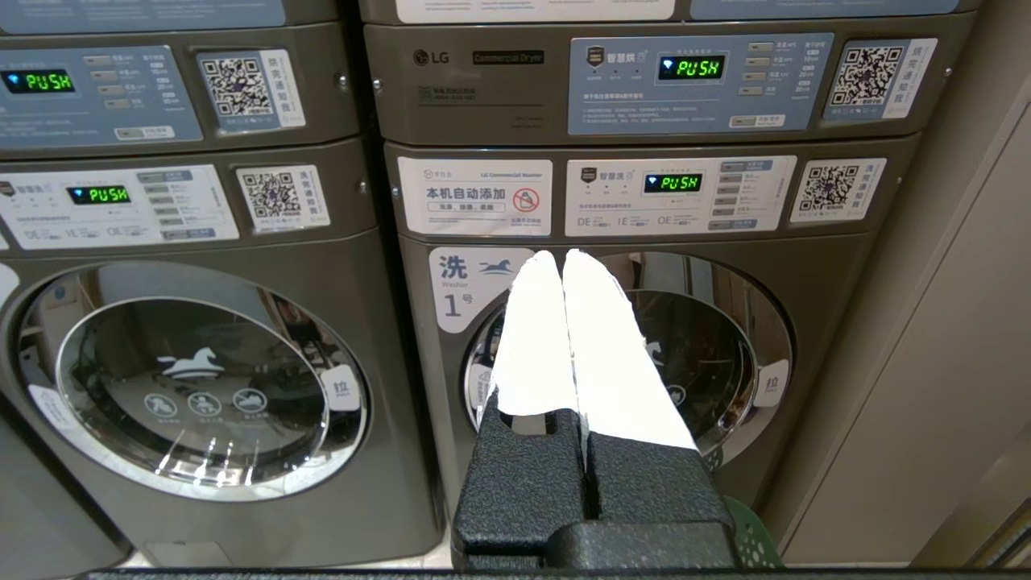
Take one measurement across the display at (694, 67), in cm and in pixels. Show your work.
Real span ~ 6.7 cm
Endpoints: (659, 68), (723, 67)
Span in pixels = sqrt((723 - 659)**2 + (68 - 67)**2) = 64 px
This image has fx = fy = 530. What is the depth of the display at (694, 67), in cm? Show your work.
Depth = focal length * real span / span in pixels = 530 * 6.7 / 64 = 55.5 cm
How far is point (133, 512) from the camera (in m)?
1.006
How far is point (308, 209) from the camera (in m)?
0.666
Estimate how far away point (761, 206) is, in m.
0.644
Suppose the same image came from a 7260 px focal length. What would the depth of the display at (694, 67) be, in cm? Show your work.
Depth = focal length * real span / span in pixels = 7260 * 6.7 / 64 = 760.0 cm
